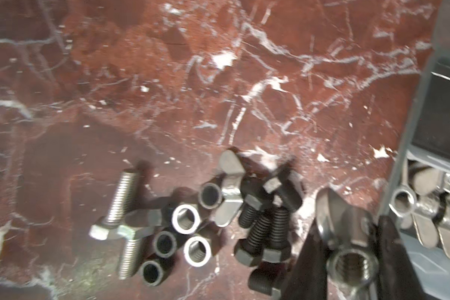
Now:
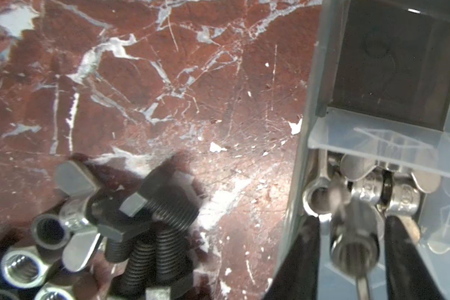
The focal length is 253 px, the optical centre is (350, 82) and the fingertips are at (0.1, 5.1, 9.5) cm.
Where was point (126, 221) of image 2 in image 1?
[265, 196]
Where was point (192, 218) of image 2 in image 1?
[298, 206]
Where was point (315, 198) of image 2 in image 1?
[395, 201]
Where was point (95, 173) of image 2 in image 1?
[242, 162]
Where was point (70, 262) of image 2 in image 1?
[218, 219]
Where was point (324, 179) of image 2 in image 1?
[406, 187]
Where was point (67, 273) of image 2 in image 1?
[213, 228]
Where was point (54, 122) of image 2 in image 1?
[225, 124]
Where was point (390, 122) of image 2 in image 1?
[446, 160]
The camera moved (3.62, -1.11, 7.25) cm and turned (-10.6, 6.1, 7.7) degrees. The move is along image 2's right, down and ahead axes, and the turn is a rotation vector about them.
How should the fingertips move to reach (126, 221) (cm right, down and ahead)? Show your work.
Match in image 1: (265, 196)
Lens distortion: small
Without the rotation = (265, 196) rotated by (10.6, -6.1, -7.7) degrees = (254, 158)
Shift in x = 254 - 126 = 128 px
Pixels from centre = 254 - 350 = -96 px
Depth = (focal length * move right - pixels from centre * move ahead) / shift = (253 * 3.62 - (-96) * 7.25) / 128 = (915.86 - (-696)) / 128 = 1611.86 / 128 = 12.6 cm
Right of the camera ≈ -11.2 cm
Down from the camera ≈ 6.5 cm
From the fingertips = (right, down, depth) - fingertips = (-11.2, 6.5, 12.6) - (0.1, 5.1, 9.5) = (-11.3, 1.4, 3.1) cm
Is that point where the fingertips would close? no
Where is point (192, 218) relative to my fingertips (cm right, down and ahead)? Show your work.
Match in image 1: (298, 206)
Lens distortion: small
Without the rotation = (298, 206) rotated by (10.6, -6.1, -7.7) degrees = (287, 162)
Shift in x = 287 - 192 = 95 px
Pixels from centre = 287 - 350 = -63 px
Depth = (focal length * move right - pixels from centre * move ahead) / shift = (253 * 3.62 - (-63) * 7.25) / 95 = (915.86 - (-456.75)) / 95 = 1372.61 / 95 = 14.4 cm
Right of the camera ≈ -9.0 cm
Down from the camera ≈ 7.3 cm
From the fingertips = (right, down, depth) - fingertips = (-9.0, 7.3, 14.4) - (0.1, 5.1, 9.5) = (-9.1, 2.2, 4.9) cm
Is that point where the fingertips would close? no
